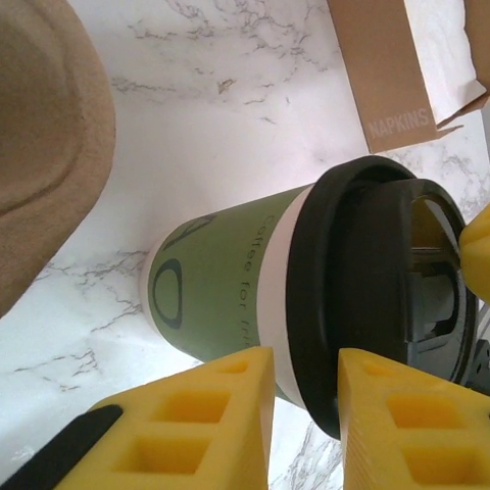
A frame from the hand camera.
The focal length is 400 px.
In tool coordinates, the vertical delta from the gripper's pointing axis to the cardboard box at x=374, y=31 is 0.065 m up.
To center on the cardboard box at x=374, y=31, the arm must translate right.
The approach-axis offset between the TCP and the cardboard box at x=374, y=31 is 0.244 m.
